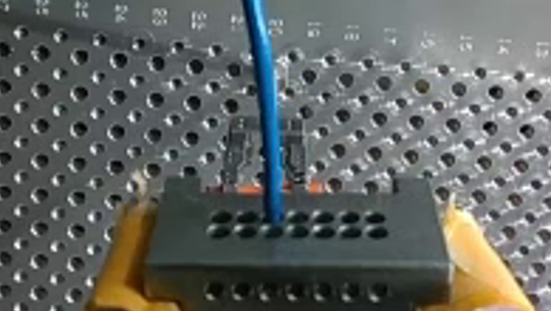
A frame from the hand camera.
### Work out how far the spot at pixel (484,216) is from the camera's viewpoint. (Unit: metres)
roughly 0.474 metres

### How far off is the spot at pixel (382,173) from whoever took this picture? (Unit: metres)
roughly 0.466 metres

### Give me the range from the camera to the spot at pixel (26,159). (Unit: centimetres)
roughly 46.2 centimetres

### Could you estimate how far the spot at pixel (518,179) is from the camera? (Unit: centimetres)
roughly 46.7 centimetres

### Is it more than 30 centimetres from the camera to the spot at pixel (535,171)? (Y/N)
Y

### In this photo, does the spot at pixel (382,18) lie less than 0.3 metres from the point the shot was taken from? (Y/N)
N

